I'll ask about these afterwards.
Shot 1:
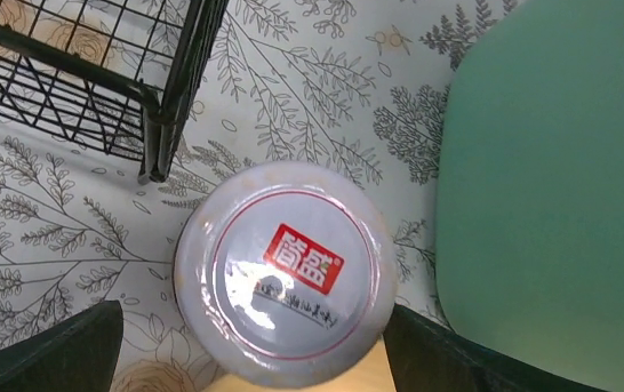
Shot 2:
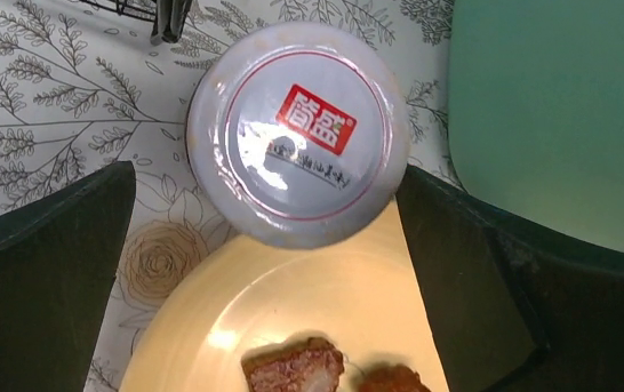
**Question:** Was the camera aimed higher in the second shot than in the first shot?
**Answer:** no

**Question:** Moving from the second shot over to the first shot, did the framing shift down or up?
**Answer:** up

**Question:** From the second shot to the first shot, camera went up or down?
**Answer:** up

